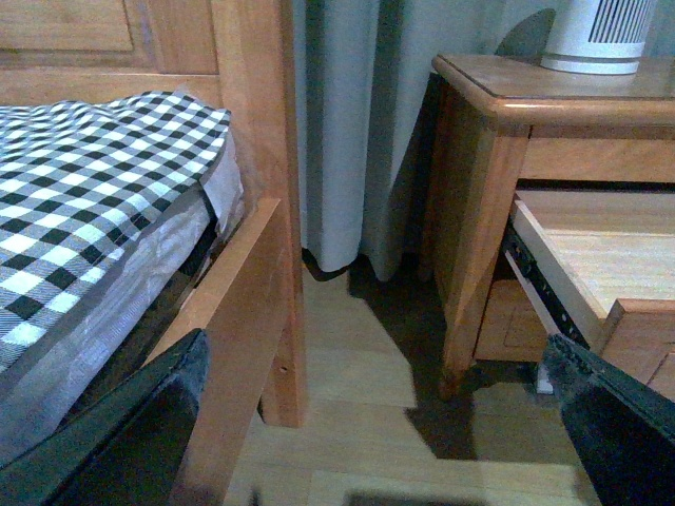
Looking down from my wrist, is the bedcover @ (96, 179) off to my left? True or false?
True.
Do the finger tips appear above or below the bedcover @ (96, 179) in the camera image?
Below.
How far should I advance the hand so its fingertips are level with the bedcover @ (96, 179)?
Approx. 15.7 cm.
